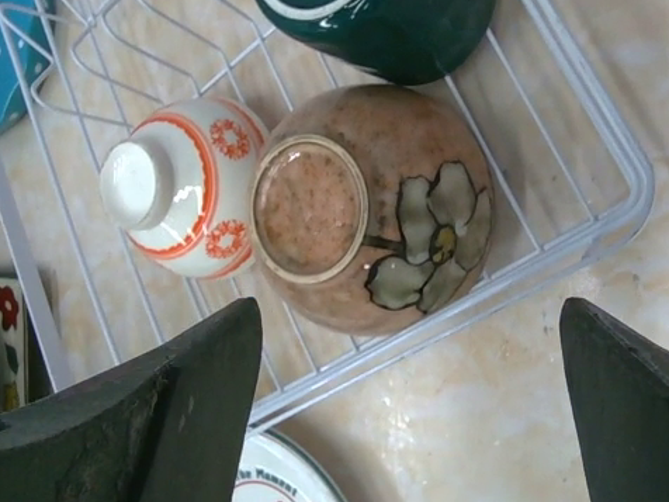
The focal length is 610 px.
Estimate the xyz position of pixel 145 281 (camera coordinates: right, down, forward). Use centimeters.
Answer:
(-13.7, 2.2, 47.7)

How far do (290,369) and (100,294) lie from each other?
0.632 ft

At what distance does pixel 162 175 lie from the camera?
0.335 m

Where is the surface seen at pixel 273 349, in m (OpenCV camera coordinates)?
(-0.038, 0.063, 0.407)

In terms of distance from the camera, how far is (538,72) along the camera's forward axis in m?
0.298

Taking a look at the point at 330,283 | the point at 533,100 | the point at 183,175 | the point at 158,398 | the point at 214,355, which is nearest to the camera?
the point at 158,398

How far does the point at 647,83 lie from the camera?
0.878ft

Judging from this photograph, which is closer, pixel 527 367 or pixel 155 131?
pixel 527 367

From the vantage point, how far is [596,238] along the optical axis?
286 mm

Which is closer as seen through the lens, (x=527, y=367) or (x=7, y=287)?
(x=527, y=367)

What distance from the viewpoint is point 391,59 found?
26.5cm

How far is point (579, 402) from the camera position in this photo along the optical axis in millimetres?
127

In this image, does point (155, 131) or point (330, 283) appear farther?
point (155, 131)

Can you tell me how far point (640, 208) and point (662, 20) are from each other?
0.296 feet

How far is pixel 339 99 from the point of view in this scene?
28.2cm

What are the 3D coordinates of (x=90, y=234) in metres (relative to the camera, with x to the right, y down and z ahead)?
(-0.190, -0.014, 0.512)

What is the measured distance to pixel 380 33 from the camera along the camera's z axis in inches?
9.53

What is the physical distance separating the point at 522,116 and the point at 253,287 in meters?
0.209

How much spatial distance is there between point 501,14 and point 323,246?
0.158m

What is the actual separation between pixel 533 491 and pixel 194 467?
25.4 cm

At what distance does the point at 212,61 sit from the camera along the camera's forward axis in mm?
430

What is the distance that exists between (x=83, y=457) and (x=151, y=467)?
0.019m

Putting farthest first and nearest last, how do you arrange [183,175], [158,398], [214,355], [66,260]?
[66,260] > [183,175] > [214,355] > [158,398]
